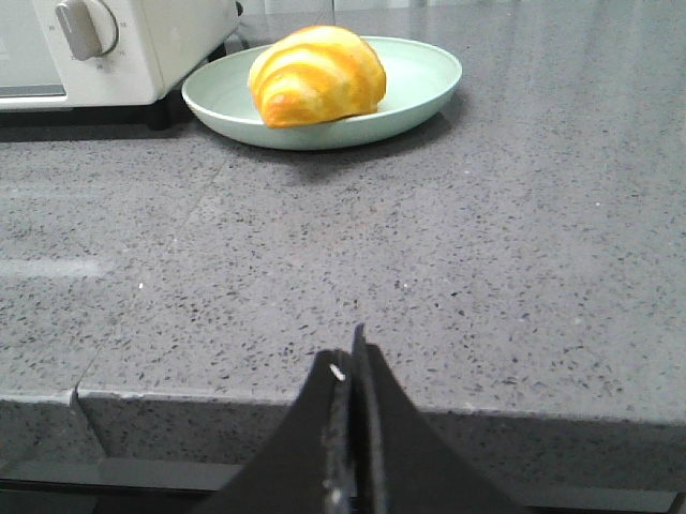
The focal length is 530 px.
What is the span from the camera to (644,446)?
0.167 meters

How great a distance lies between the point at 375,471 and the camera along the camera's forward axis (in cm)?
7.0

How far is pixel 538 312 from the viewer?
20.3cm

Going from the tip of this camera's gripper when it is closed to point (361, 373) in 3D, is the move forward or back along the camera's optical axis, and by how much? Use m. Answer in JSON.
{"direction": "back", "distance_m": 0.019}

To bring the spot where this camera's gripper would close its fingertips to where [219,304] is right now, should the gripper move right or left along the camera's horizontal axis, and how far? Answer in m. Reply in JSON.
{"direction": "left", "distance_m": 0.053}

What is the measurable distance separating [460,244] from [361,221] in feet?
0.169

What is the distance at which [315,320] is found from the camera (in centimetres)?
20.7

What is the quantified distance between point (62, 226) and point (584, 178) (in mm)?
279

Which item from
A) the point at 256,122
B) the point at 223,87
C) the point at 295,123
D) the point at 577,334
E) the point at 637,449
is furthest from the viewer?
the point at 223,87

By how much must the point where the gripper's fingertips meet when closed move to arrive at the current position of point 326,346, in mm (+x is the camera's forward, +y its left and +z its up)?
(79, 8, -6)

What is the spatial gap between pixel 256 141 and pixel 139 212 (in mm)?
82

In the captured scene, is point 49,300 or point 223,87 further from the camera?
point 223,87

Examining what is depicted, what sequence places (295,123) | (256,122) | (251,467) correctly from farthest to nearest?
(256,122)
(295,123)
(251,467)

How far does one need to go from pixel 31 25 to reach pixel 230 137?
139 millimetres

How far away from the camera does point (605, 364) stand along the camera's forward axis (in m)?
0.180

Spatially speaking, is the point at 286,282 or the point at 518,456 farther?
the point at 286,282

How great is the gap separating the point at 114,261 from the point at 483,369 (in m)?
0.174

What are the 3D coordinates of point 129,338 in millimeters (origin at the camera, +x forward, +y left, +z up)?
(206, 82, -37)

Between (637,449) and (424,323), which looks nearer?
(637,449)

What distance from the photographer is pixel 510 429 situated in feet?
0.557

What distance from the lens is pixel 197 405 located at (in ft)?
0.594

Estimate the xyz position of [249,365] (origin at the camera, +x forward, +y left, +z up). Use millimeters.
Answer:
(190, 33, -44)

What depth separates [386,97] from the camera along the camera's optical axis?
1.295 feet

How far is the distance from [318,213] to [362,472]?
0.192m

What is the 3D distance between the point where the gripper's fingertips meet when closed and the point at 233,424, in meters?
0.084

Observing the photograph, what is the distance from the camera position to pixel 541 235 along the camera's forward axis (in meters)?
0.244

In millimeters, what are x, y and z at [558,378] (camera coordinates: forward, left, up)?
(177, -73, -45)
